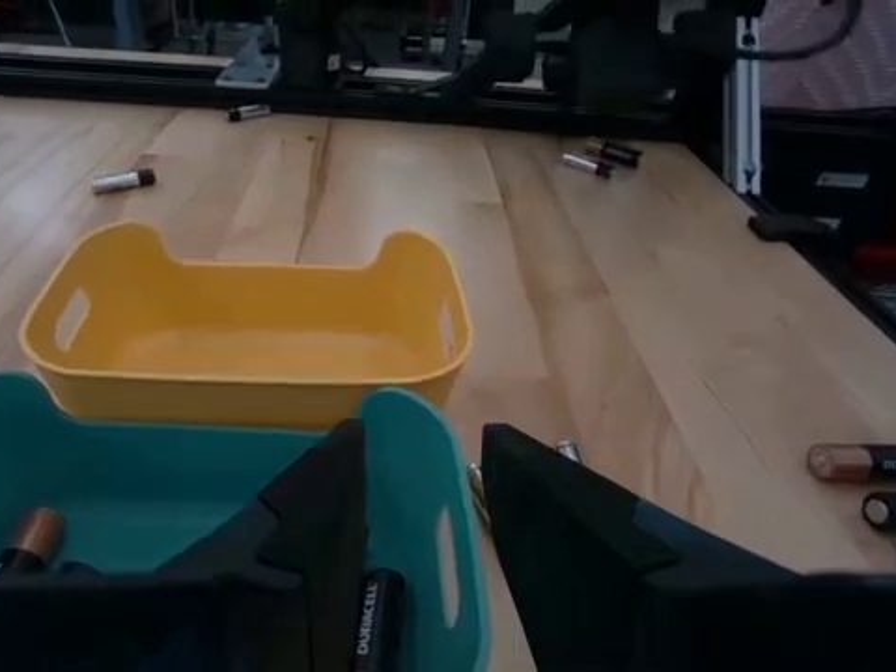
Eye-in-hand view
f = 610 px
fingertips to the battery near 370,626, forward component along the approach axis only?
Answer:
About 3.9 centimetres, forward only.
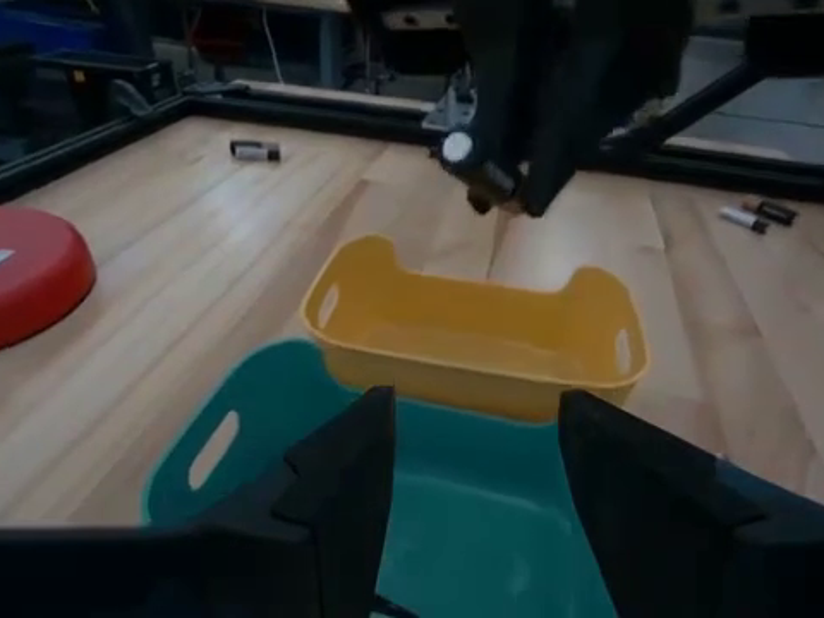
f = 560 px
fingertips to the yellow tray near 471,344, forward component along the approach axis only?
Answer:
About 20.5 centimetres, forward only.
